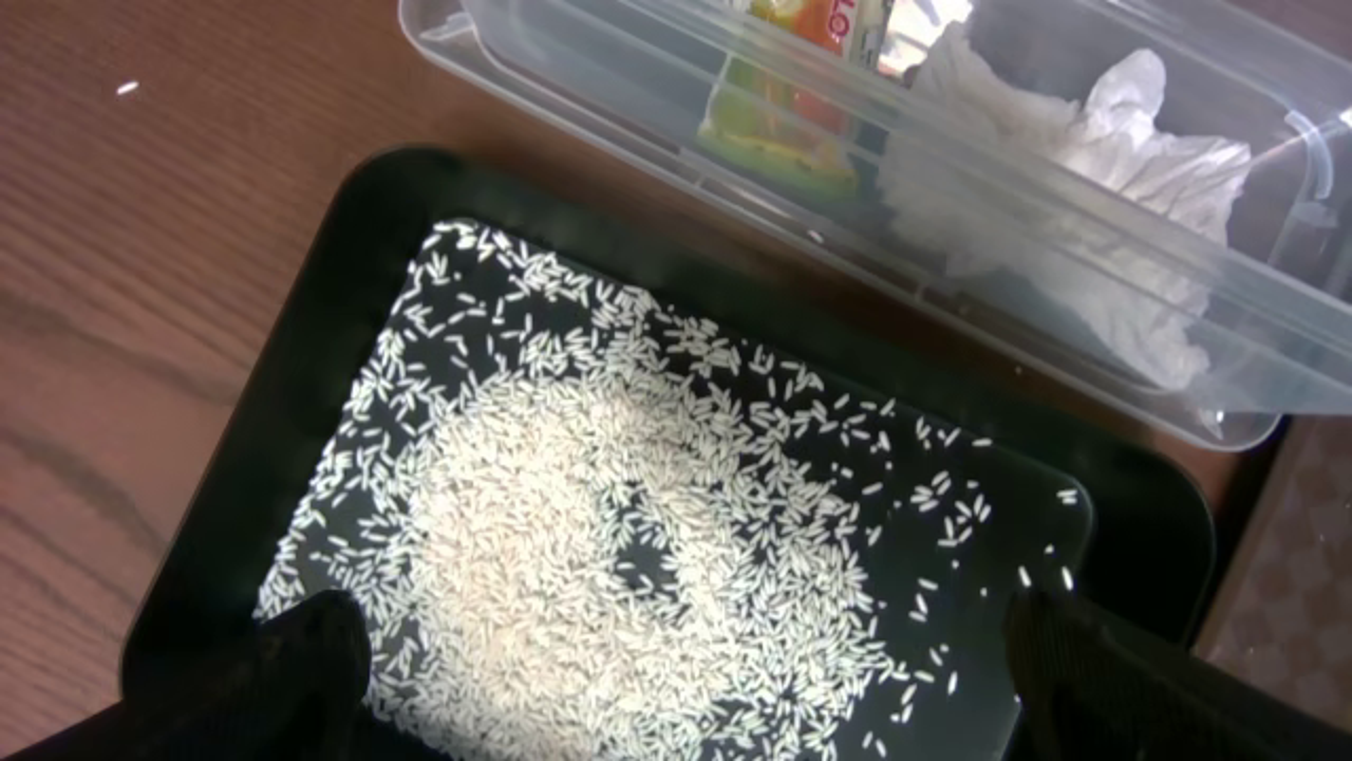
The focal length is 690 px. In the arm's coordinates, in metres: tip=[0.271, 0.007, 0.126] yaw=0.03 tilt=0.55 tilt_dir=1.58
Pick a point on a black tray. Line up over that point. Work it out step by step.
Black tray: pixel (415, 189)
Where the gripper would land: (670, 519)
Offset right in the picture ≈ -0.082 m
Offset up in the picture ≈ 0.106 m
Picture right, in the arm's axes = (cos(yaw), sin(yaw)) = (cos(0.03), sin(0.03)) = (1.000, 0.030)
Picture up, in the arm's axes = (-sin(yaw), cos(yaw)) = (-0.030, 1.000)
Move = offset right × picture right + offset up × picture up = -0.082 × (1.000, 0.030) + 0.106 × (-0.030, 1.000) = (-0.085, 0.104) m
New position = tip + move = (0.271, 0.007) + (-0.085, 0.104) = (0.186, 0.111) m
Distance to move = √((-0.085)² + 0.104²) = 0.134 m
Already lined up (within 0.02 m)? 0.134 ≥ 0.02, so no
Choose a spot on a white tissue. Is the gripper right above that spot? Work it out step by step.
White tissue: pixel (1175, 172)
Where the gripper would land: (670, 519)
Offset right in the picture ≈ 0.149 m
Offset up in the picture ≈ 0.107 m
Picture right, in the arm's axes = (cos(yaw), sin(yaw)) = (cos(0.03), sin(0.03)) = (1.000, 0.030)
Picture up, in the arm's axes = (-sin(yaw), cos(yaw)) = (-0.030, 1.000)
Move = offset right × picture right + offset up × picture up = 0.149 × (1.000, 0.030) + 0.107 × (-0.030, 1.000) = (0.146, 0.111) m
New position = tip + move = (0.271, 0.007) + (0.146, 0.111) = (0.417, 0.118) m
Distance to move = √(0.146² + 0.111²) = 0.183 m
Lined up (within 0.02 m)? 0.183 ≥ 0.02, so no
